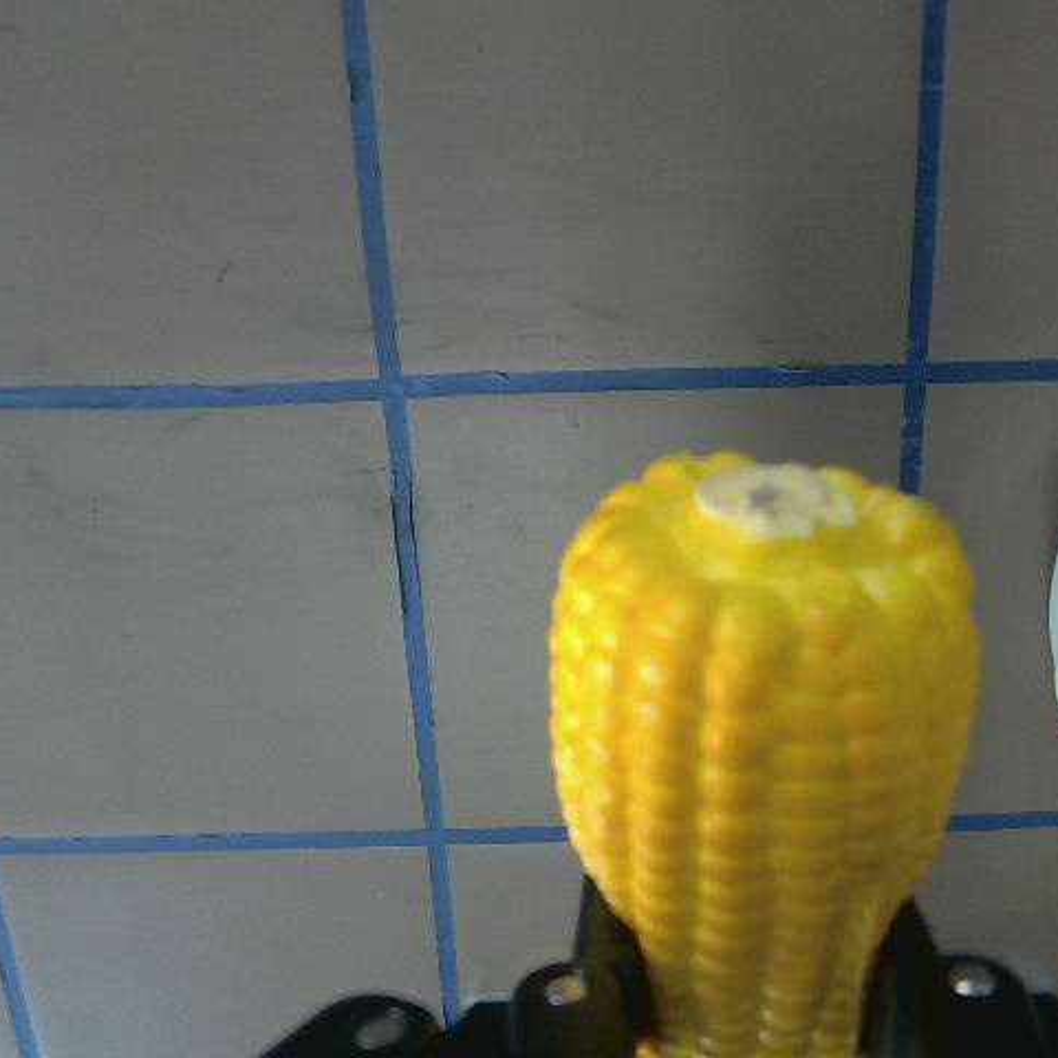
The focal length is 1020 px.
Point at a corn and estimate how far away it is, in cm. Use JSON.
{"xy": [765, 644], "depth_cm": 10.2}
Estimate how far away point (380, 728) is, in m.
0.517
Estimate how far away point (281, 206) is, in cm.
44.1
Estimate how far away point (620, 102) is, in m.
0.431
